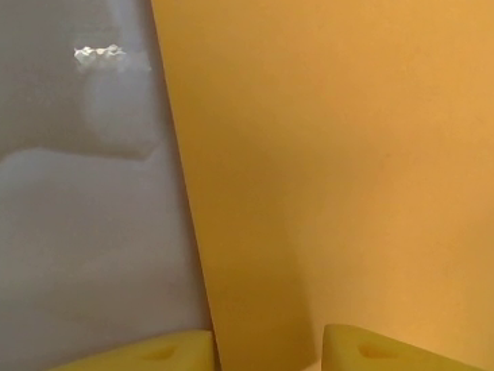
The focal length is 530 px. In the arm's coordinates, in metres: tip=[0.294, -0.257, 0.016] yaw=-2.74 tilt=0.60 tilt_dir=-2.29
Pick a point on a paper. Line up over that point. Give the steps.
Paper: pixel (359, 47)
Where the gripper would land: (256, 338)
Offset right in the image ≈ 0.020 m
Offset up in the image ≈ 0.052 m
Image right, in the arm's axes = (cos(yaw), sin(yaw)) = (cos(-2.74), sin(-2.74)) = (-0.920, -0.391)
Image up, in the arm's axes = (-sin(yaw), cos(yaw)) = (0.391, -0.920)
Move = offset right · image right + offset up · image up = 0.020 · (-0.920, -0.391) + 0.052 · (0.391, -0.920) = (0.002, -0.056) m
New position = tip + move = (0.294, -0.257) + (0.002, -0.056) = (0.296, -0.313) m
Length of the move = √(0.002² + (-0.056)²) = 0.056 m
Lined up already (within 0.02 m)? 0.056 ≥ 0.02, so no
